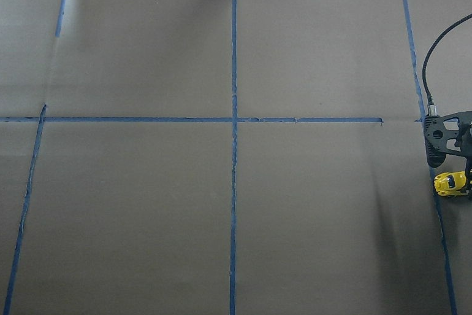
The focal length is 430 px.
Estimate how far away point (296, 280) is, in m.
0.79
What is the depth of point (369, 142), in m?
0.89
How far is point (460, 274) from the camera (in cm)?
78.8
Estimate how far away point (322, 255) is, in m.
0.80
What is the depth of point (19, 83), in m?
0.93
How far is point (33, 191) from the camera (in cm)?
83.6
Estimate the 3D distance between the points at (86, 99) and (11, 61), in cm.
19.8
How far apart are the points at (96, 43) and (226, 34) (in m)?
0.29
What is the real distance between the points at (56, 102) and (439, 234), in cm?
81.7
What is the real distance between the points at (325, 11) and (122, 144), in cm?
55.4
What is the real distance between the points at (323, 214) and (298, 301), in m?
0.17
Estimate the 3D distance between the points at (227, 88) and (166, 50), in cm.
16.7
